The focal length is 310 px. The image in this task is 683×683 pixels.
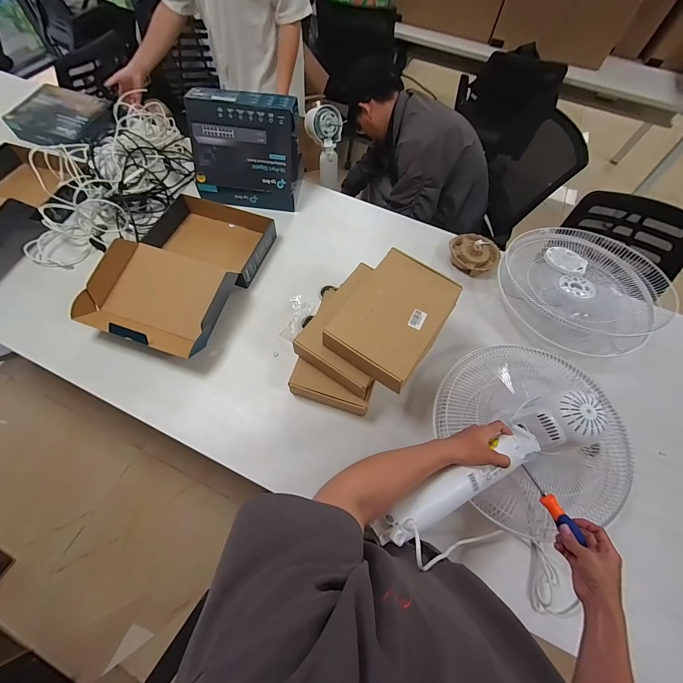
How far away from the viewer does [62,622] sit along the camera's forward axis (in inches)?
43.88

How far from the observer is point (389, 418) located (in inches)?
31.77

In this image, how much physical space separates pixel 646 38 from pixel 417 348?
2112 mm

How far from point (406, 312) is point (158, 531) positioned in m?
1.354

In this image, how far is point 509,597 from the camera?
639mm

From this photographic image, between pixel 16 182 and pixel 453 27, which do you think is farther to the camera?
pixel 453 27

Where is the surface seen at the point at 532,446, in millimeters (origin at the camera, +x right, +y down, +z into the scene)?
(363, 199, 601)

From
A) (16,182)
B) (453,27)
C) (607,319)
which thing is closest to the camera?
(607,319)

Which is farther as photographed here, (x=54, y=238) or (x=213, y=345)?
(x=54, y=238)

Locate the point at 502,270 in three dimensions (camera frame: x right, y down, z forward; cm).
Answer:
(48.5, -21.2, 95.3)

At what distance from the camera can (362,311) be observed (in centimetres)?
71.8

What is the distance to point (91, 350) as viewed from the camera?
0.837m

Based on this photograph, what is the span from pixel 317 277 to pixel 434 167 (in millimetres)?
577

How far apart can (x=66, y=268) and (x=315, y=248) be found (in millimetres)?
769

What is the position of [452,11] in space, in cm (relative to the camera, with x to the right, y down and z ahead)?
(55.5, -165.4, 158.6)

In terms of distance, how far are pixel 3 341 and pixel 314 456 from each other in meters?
0.930

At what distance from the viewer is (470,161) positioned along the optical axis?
1.116 metres

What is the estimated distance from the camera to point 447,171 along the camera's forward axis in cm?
113.1

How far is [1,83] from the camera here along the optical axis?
1.274 meters

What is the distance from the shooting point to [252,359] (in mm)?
873

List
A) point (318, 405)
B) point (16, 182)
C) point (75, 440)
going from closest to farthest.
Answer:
1. point (318, 405)
2. point (16, 182)
3. point (75, 440)

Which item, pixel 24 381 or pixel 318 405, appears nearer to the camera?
pixel 318 405

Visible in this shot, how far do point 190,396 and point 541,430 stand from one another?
80.1 centimetres
